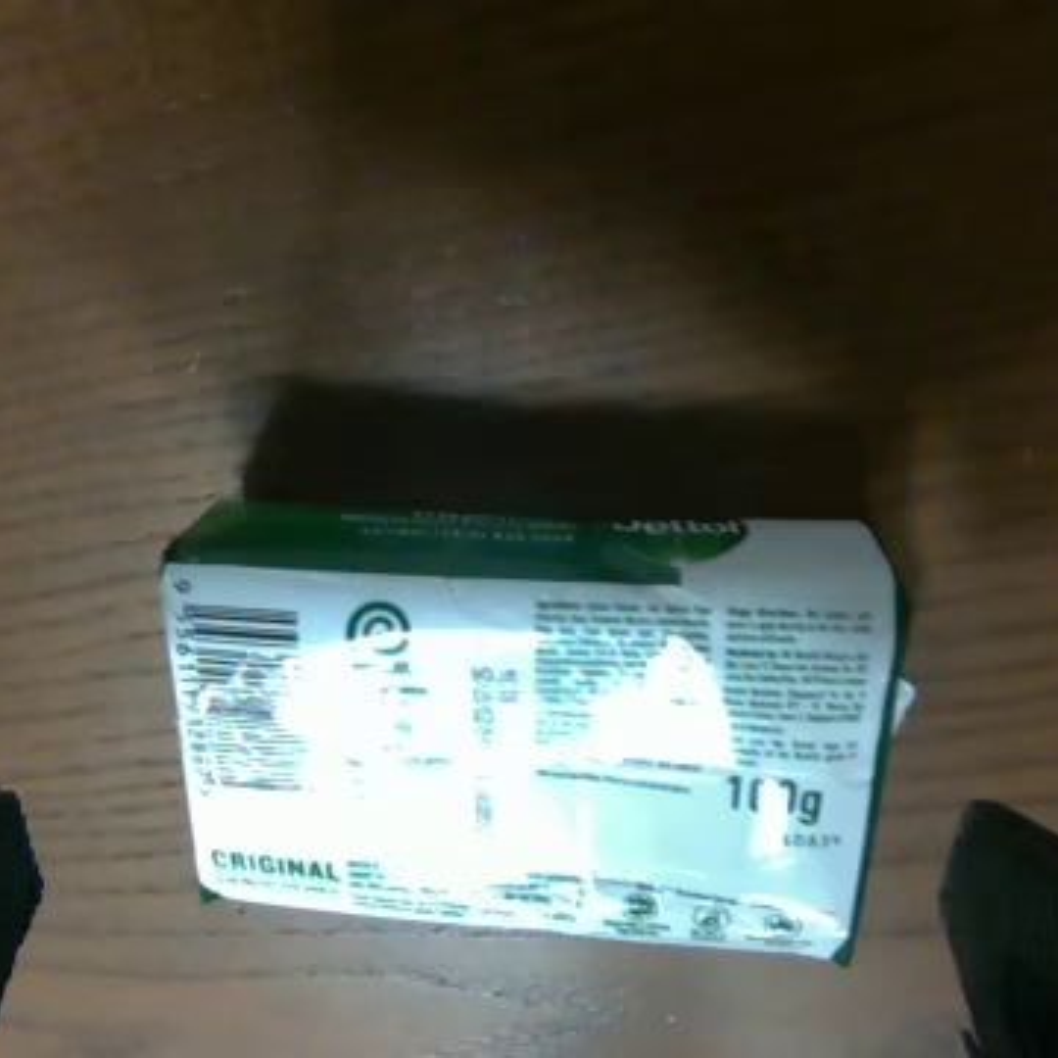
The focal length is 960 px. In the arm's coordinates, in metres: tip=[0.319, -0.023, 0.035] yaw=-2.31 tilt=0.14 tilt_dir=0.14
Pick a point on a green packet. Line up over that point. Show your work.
Green packet: pixel (536, 721)
Where the gripper would land: (492, 752)
Offset right in the image ≈ 0.005 m
Offset up in the image ≈ 0.005 m
Image right, in the arm's axes = (cos(yaw), sin(yaw)) = (cos(-2.31), sin(-2.31)) = (-0.674, -0.739)
Image up, in the arm's axes = (-sin(yaw), cos(yaw)) = (0.739, -0.674)
Move = offset right × image right + offset up × image up = 0.005 × (-0.674, -0.739) + 0.005 × (0.739, -0.674) = (0.000, -0.007) m
New position = tip + move = (0.319, -0.023) + (0.000, -0.007) = (0.319, -0.030) m
Length of the move = √(0.000² + (-0.007)²) = 0.007 m
Already lined up (within 0.02 m)? 0.007 < 0.02, so yes
